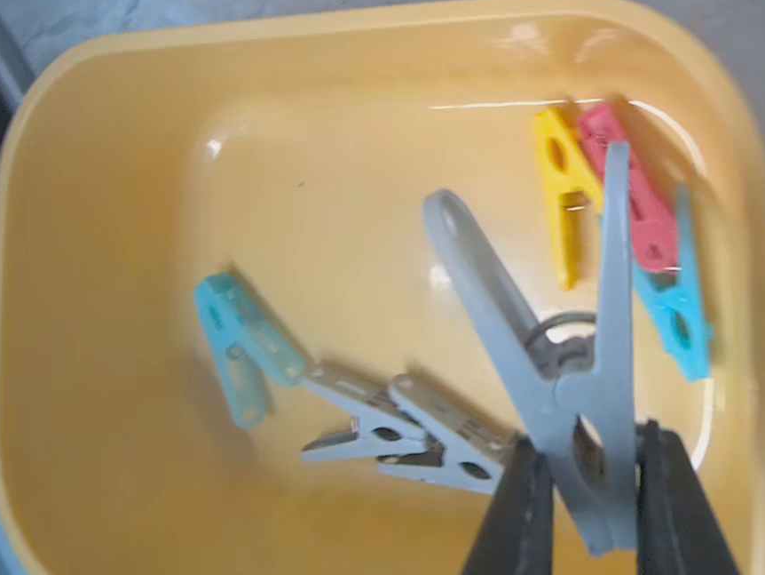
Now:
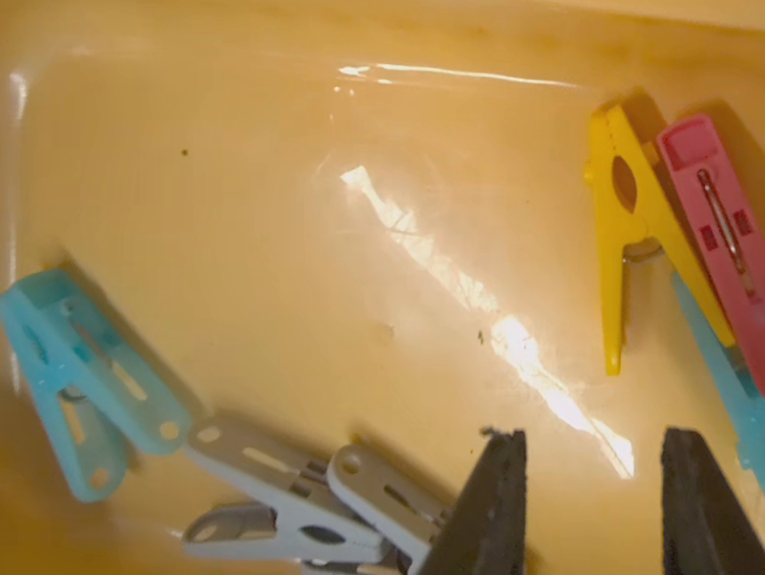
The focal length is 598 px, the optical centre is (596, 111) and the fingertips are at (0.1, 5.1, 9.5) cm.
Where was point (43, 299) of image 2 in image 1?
[220, 288]
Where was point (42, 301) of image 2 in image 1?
[219, 289]
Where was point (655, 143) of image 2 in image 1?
[576, 125]
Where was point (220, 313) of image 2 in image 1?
[323, 289]
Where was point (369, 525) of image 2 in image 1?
[418, 423]
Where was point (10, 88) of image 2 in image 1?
[204, 156]
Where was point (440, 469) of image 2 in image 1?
[464, 384]
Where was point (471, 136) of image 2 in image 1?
[467, 144]
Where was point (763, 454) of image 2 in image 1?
[673, 334]
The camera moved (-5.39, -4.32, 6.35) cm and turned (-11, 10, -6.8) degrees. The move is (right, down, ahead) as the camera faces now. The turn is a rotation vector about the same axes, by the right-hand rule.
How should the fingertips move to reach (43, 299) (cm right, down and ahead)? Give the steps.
Match in image 1: (220, 288)
Lens distortion: small
Without the rotation = (220, 288) rotated by (11, -10, 6.8) degrees = (57, 128)
Shift in y = 128 - 299 = -171 px
Pixels from centre = 128 - 111 = 17 px
Depth = (focal length * move down - pixels from centre * move ahead) / shift = (598 * (-4.32) - 17 * 6.35) / (-171) = (-2583.36 - 107.95) / (-171) = -2691.31 / (-171) = 15.7 cm
Right of the camera ~ -14.5 cm
Down from the camera ~ 4.6 cm
Offset = (right, down, depth) - fingertips = (-14.5, 4.6, 15.7) - (0.1, 5.1, 9.5) = (-14.6, -0.5, 6.2) cm
Is that point where the fingertips would close? no
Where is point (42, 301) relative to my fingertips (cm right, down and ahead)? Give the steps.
Match in image 1: (219, 289)
Lens distortion: small
Without the rotation = (219, 289) rotated by (11, -10, 6.8) degrees = (56, 129)
Shift in y = 129 - 301 = -172 px
Pixels from centre = 129 - 111 = 18 px
Depth = (focal length * move down - pixels from centre * move ahead) / shift = (598 * (-4.32) - 18 * 6.35) / (-172) = (-2583.36 - 114.3) / (-172) = -2697.66 / (-172) = 15.7 cm
Right of the camera ~ -14.6 cm
Down from the camera ~ 4.6 cm
Offset = (right, down, depth) - fingertips = (-14.6, 4.6, 15.7) - (0.1, 5.1, 9.5) = (-14.7, -0.5, 6.2) cm
Is that point where the fingertips would close? no
